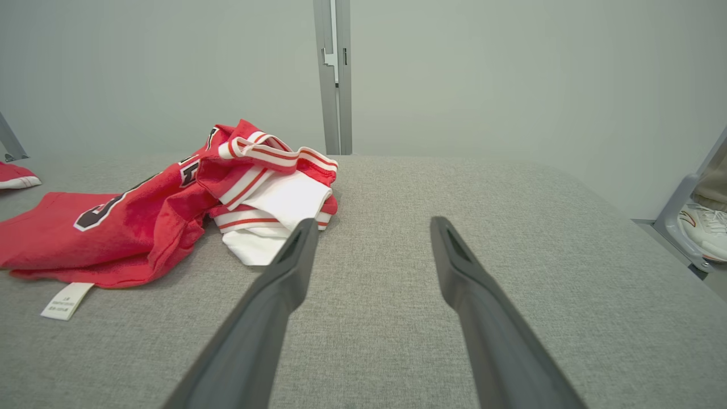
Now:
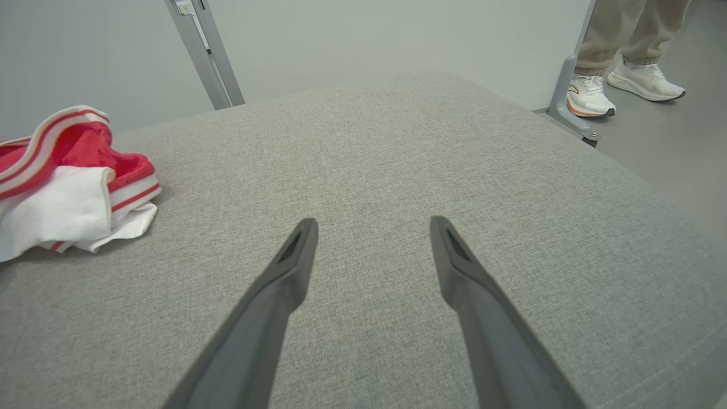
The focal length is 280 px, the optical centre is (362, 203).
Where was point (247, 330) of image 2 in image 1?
on the gripper
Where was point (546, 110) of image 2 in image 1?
[651, 222]
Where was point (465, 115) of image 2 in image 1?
[589, 232]
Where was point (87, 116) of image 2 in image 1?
[262, 155]
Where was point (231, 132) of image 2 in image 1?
[355, 186]
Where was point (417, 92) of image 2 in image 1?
[535, 191]
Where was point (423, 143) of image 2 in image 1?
[545, 254]
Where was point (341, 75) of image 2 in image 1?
[444, 142]
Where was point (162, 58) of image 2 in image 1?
[297, 95]
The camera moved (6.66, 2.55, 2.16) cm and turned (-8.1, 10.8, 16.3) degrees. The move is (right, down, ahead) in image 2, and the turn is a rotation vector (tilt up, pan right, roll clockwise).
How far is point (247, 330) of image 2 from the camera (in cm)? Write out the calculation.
Same point in image 1: it moves with the camera, so can't triangulate
Depth ≈ 6.3 cm
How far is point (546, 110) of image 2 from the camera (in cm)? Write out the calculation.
Same point in image 1: (651, 222)
Lens distortion: too large to triangulate
Depth ≈ 95.8 cm
